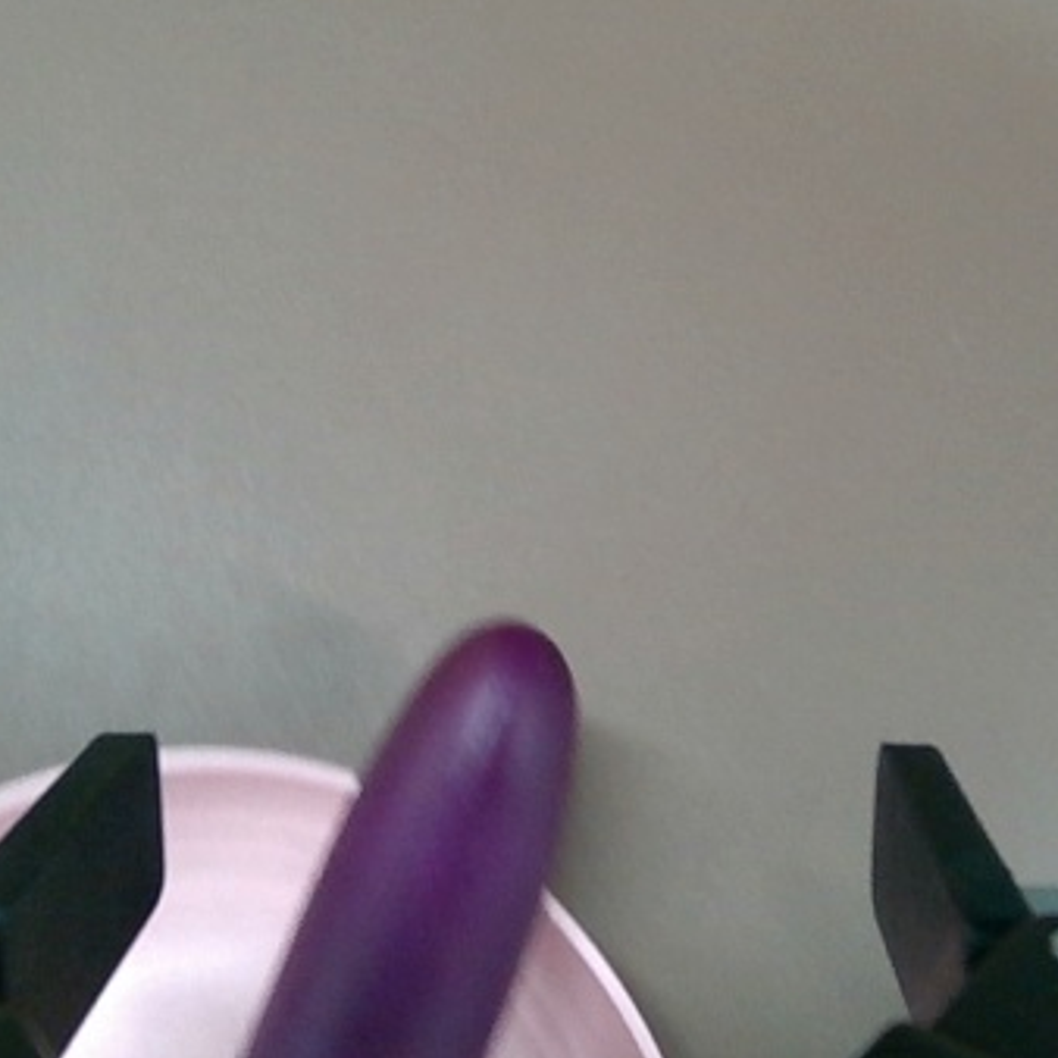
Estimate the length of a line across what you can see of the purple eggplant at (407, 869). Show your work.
Physical size ≈ 3.7 cm
Endpoints: (336, 840), (533, 920)
Apparent size = √((533 - 336)² + (920 - 840)²) = 213 px
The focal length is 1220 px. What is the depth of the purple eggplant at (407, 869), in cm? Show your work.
Distance from the camera = focal length · physical size / apparent size = 1220 · 3.7 / 213 = 21.2 cm
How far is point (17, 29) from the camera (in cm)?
32.4
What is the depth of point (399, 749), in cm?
21.5
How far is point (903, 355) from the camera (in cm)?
32.2
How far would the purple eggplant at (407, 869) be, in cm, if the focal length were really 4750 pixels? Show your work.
Distance from the camera = focal length · physical size / apparent size = 4750 · 3.7 / 213 = 82.5 cm
